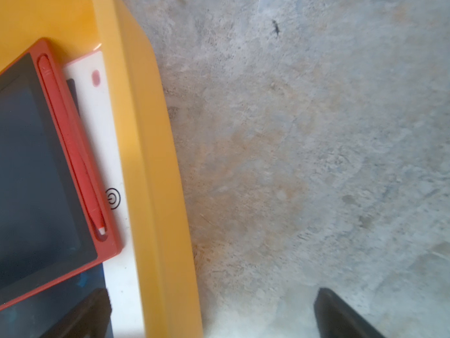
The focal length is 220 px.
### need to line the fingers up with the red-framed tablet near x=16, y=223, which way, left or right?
left

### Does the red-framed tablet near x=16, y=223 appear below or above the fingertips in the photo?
above

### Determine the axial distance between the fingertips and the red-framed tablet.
0.059 m

